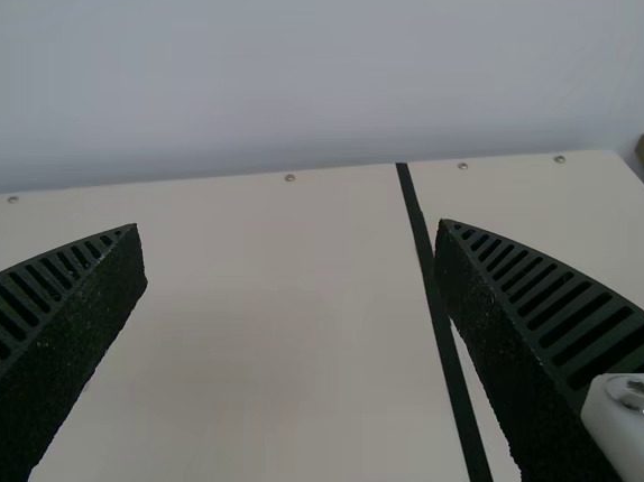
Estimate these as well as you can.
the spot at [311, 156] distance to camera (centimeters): 71.6
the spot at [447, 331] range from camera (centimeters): 45.5
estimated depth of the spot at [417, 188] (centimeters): 61.6
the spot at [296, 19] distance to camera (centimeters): 57.5
